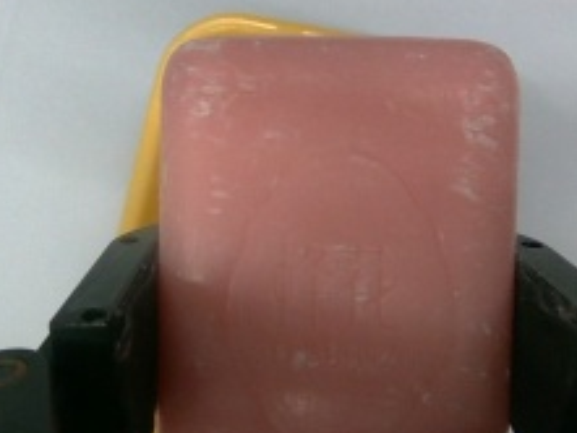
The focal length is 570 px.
(1) Not the pixel distance, the real one: how far is the surface at (14,207) from the pink soap bar seen at (338,191) in m?
Solution: 0.165
(2) Please compare the surface at (22,56) and the surface at (421,249) and say which is nearer to the camera.
Solution: surface at (421,249)
(3) How much more distant from the viewpoint is the surface at (531,82) than the surface at (343,382) in m?
Solution: 0.117
(4) Tell me if the surface at (526,84) is farther away than the surface at (413,230).
Solution: Yes.
